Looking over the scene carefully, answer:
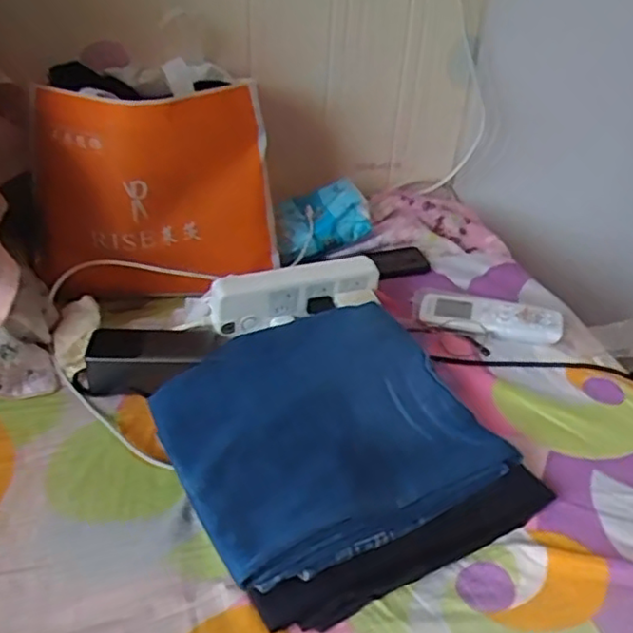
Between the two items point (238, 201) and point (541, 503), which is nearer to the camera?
point (541, 503)

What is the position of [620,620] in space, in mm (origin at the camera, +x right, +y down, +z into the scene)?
(217, 217, 467)

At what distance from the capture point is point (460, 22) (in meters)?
0.902

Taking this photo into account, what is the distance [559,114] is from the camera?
3.434 ft

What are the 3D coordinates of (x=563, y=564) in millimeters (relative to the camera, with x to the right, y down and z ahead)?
(190, 191, 504)

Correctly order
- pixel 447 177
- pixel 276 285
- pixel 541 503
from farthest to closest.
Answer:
1. pixel 447 177
2. pixel 276 285
3. pixel 541 503

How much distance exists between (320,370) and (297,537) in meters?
0.180

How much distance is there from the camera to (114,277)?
0.728m

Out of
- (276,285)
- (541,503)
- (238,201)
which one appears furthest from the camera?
(238,201)

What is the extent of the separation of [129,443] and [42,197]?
0.351m

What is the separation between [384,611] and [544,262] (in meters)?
0.814

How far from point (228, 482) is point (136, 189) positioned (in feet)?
1.114

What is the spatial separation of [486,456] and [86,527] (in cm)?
33.6

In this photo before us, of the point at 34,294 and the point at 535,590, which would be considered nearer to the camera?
the point at 535,590

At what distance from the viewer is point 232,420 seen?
1.832 feet

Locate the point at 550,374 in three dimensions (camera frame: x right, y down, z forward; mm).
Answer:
(247, 61, 690)

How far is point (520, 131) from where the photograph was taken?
1.022 m

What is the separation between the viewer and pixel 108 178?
752mm

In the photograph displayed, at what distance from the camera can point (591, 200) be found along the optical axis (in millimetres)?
1148

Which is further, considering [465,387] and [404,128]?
[404,128]

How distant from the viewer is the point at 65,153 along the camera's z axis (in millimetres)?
697

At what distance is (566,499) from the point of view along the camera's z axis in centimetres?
55.9

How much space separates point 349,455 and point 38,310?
36.6 cm
